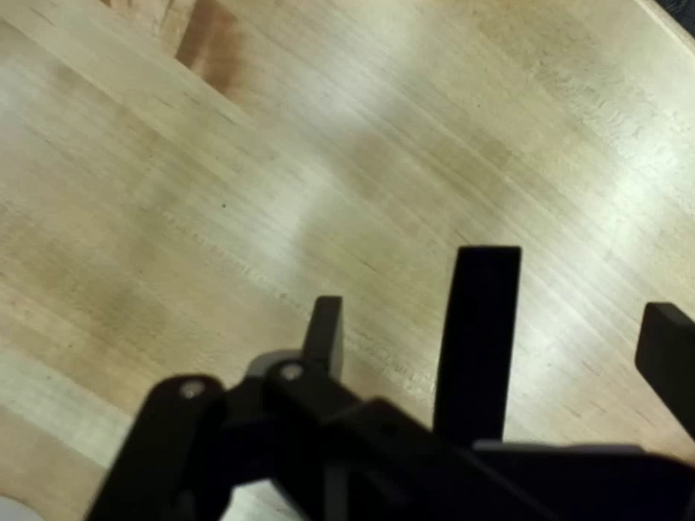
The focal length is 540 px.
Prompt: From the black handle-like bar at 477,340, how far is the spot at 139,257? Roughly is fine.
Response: 148 mm

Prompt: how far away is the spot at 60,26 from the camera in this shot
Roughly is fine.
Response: 213 mm

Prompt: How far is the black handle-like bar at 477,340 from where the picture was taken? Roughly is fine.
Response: 144 mm

